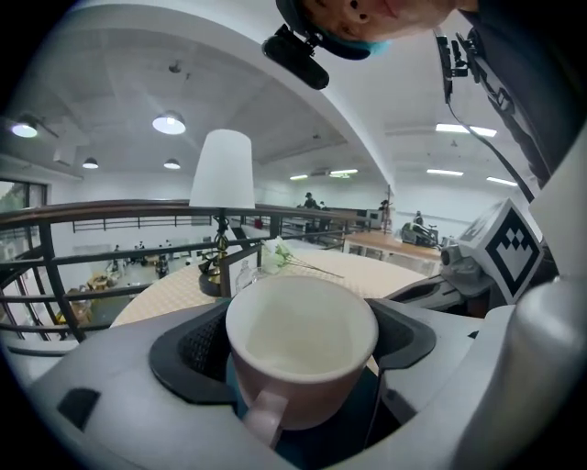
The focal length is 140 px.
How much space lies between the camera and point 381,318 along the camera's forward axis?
0.065 metres

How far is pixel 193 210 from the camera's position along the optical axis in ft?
1.900
